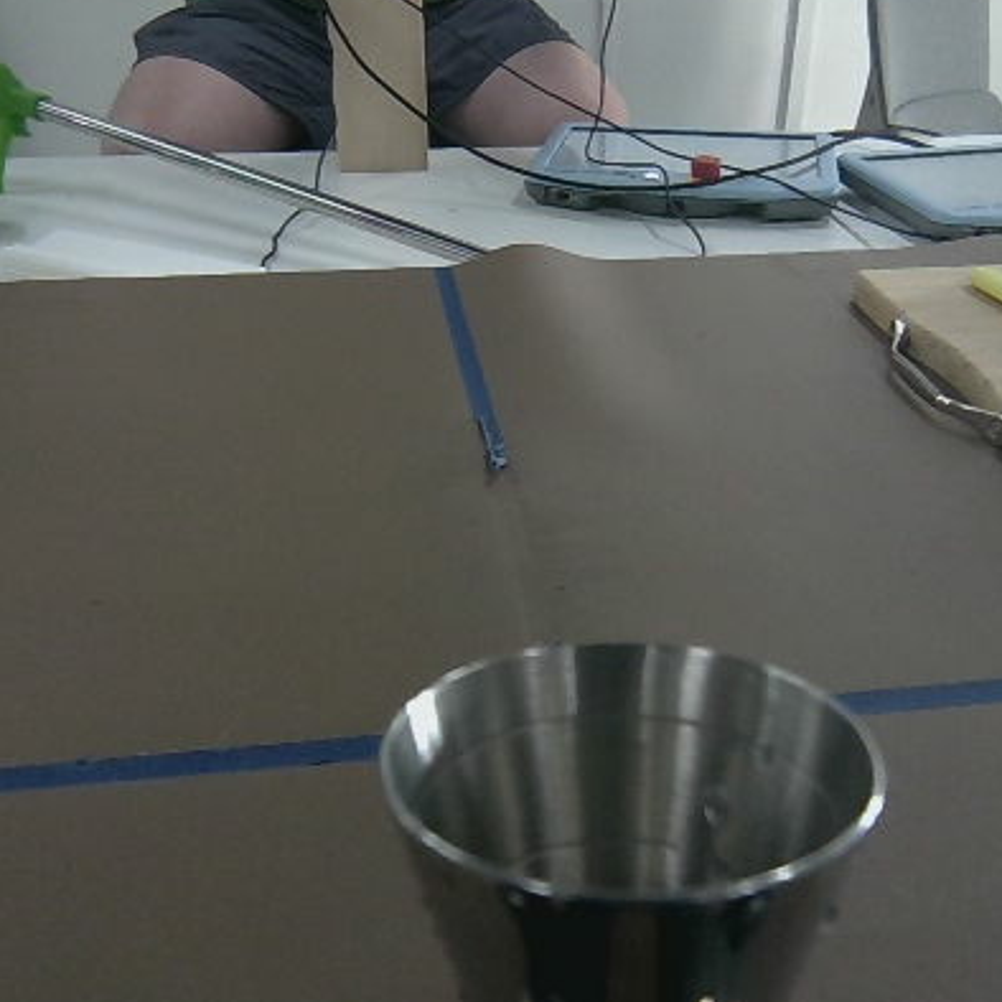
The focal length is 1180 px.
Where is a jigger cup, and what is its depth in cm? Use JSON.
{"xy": [629, 817], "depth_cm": 19.1}
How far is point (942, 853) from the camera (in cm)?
29.9
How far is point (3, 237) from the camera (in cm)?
104.3
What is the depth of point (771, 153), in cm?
119.1
